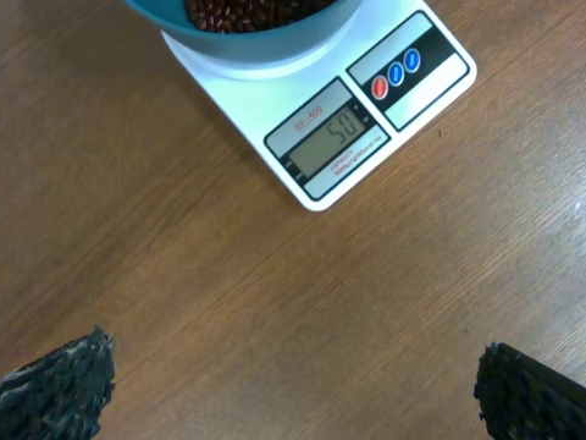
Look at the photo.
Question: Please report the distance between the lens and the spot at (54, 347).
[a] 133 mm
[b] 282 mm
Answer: [b]

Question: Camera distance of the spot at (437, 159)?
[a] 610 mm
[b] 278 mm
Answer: [b]

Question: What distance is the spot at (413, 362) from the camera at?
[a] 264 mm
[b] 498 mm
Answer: [a]

